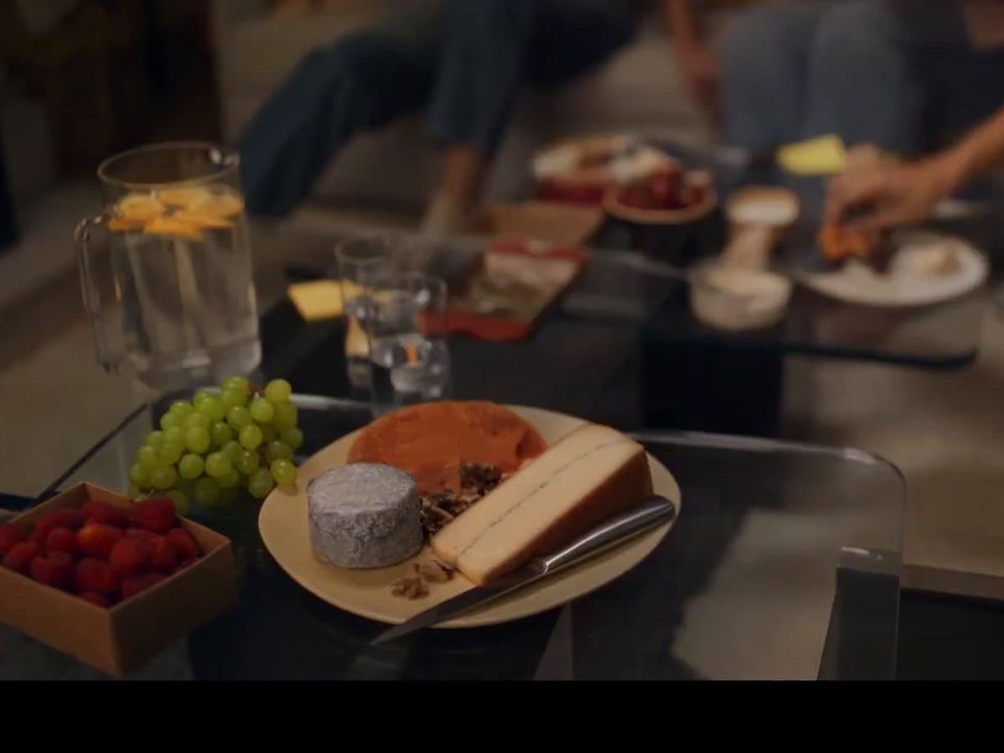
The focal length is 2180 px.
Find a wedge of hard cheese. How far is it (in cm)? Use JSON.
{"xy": [547, 503], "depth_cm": 140.6}
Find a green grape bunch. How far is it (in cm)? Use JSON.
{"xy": [221, 446], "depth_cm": 150.2}
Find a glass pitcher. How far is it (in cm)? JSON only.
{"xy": [170, 268], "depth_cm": 174.5}
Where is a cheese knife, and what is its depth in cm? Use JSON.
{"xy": [544, 564], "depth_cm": 138.2}
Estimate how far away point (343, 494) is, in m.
1.38
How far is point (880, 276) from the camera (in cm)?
222.5
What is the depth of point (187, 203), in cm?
171.6
